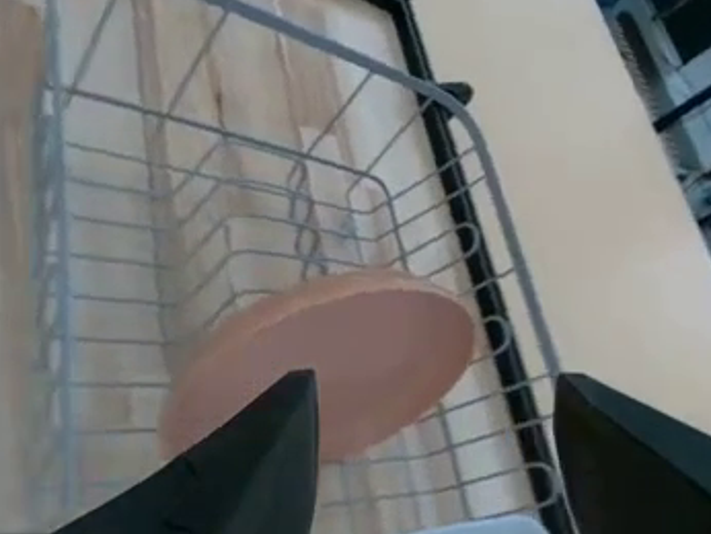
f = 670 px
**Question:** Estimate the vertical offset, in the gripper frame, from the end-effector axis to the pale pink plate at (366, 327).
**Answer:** 8.6 centimeters down

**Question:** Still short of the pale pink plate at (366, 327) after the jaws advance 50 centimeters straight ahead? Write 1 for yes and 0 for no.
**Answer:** 0

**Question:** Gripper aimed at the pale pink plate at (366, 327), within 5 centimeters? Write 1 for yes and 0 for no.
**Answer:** 0

